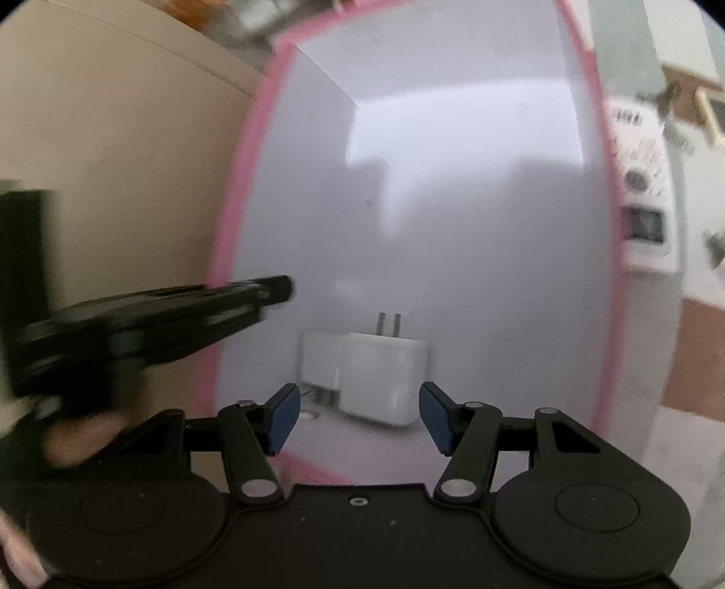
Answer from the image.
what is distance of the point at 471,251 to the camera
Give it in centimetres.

Roughly 22.4 centimetres from the viewpoint.

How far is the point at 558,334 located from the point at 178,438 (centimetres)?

Around 20.8 centimetres.

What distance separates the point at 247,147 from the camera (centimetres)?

The camera is 20.3 centimetres from the point at 247,147.

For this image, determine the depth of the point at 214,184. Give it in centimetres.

Maybe 25.1 centimetres.

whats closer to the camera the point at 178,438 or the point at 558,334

The point at 178,438 is in front.

